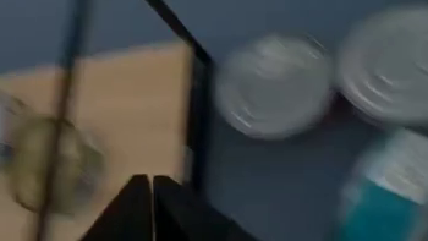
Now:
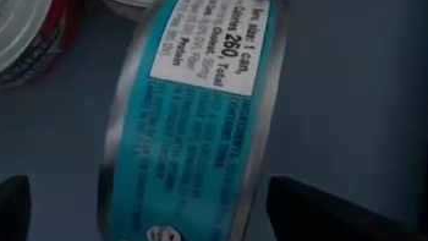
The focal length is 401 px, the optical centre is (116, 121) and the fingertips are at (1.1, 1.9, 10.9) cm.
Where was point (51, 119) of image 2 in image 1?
[300, 167]
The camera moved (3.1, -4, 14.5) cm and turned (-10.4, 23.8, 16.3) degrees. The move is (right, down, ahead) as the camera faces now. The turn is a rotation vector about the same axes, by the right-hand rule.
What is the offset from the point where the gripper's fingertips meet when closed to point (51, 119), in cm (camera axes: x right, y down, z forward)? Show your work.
Match in image 1: (300, 167)
Lens distortion: small
Without the rotation = (300, 167) rotated by (10.4, -23.8, -16.3) degrees = (119, 67)
Disparity in x = 119 − 51 = 68 px
Pixels from centre = 119 − 116 = 3 px
Depth = (focal length × move right − pixels from centre × move ahead) / disparity = (401 × 3.1 − 3 × 14.5) / 68 = (1243.1 − 43.5) / 68 = 1199.6 / 68 = 17.6 cm
Right of the camera = (x − centre x) × depth / focal length = (51 − 116) × 17.6 / 401 = -2.9 cm
Down from the camera = (y − centre y) × depth / focal length = (119 − 121) × 17.6 / 401 = -0.1 cm
From the fingertips = (right, down, depth) − fingertips = (-2.9, -0.1, 17.6) − (1.1, 1.9, 10.9) = (-4.0, -2.0, 6.7) cm
Is that point where the fingertips would close? no
